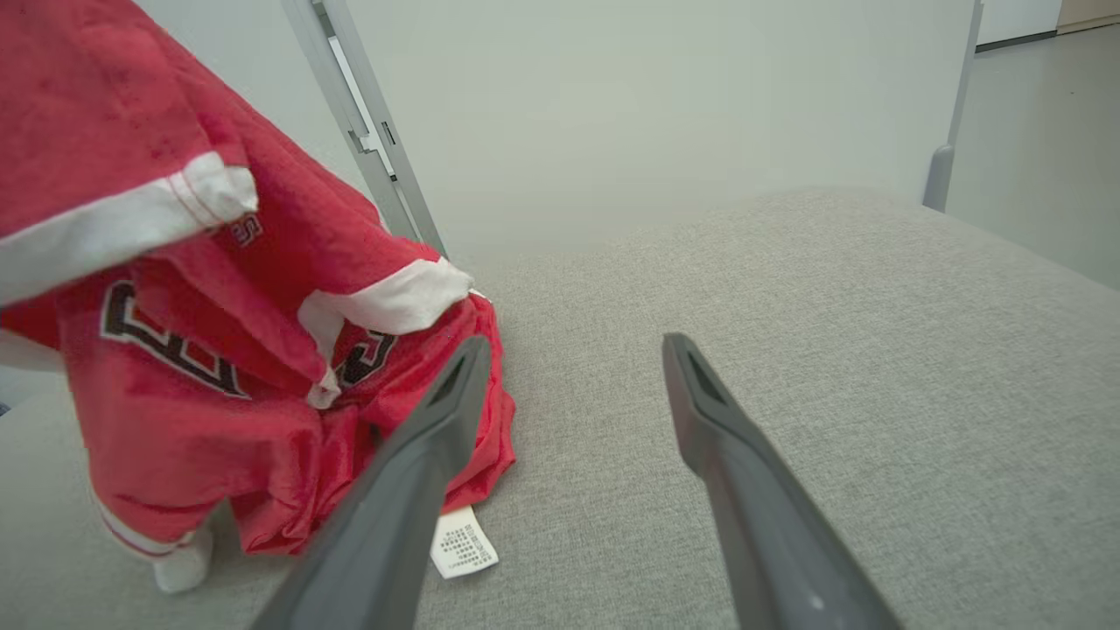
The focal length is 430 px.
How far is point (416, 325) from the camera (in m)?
0.22
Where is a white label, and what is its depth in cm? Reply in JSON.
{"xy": [465, 554], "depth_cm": 18.7}
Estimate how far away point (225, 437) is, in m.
0.17
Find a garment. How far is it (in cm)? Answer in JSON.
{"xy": [223, 291], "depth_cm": 17.3}
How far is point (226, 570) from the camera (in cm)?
21.3
